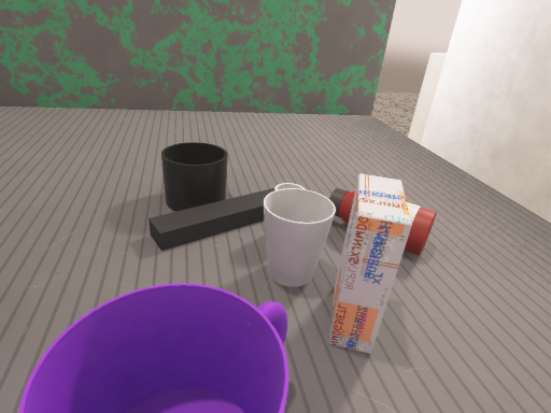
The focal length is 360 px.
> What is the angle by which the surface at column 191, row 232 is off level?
90°
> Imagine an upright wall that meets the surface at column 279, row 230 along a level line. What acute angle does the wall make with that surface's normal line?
83°
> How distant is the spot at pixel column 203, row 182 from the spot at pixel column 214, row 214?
4.0 centimeters
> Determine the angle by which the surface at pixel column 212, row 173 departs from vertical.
1°
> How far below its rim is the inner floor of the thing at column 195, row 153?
5.6 centimeters
